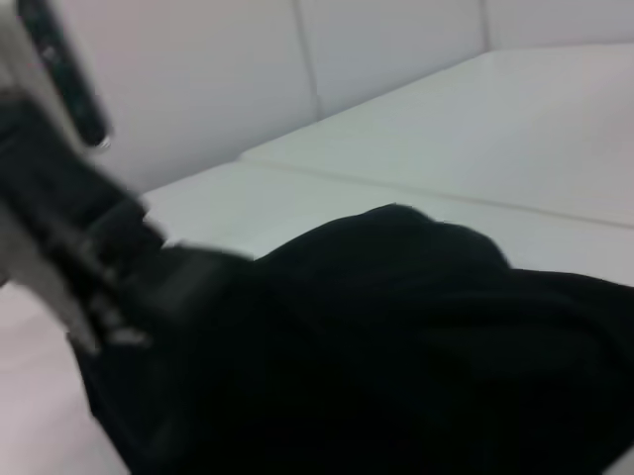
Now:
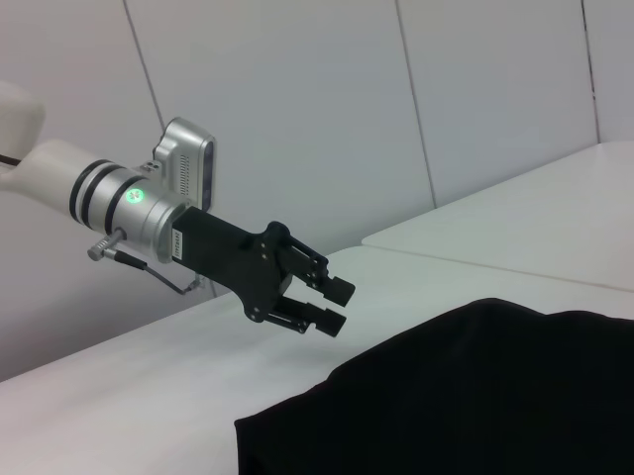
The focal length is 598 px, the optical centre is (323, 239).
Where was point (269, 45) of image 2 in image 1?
out of view
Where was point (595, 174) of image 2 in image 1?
[483, 83]
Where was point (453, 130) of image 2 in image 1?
[338, 31]
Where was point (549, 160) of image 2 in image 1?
[438, 69]
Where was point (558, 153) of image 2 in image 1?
[447, 61]
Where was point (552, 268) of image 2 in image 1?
[434, 184]
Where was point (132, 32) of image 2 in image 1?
out of view
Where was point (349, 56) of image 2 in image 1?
out of view
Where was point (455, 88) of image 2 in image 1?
out of view
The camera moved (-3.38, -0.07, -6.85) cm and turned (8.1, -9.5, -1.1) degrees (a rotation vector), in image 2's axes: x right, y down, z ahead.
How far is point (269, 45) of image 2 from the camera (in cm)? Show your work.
Match in image 1: out of view, so can't triangulate
Estimated depth ≈ 83.2 cm
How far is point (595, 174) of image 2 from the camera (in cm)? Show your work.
Match in image 1: (483, 83)
Lens distortion: small
With the camera's turn undone = (483, 83) rotated by (-8.1, 9.5, 1.1) degrees = (592, 168)
Shift in y = 168 − 174 = -6 px, too small to triangulate
Estimated depth ≈ 93.7 cm
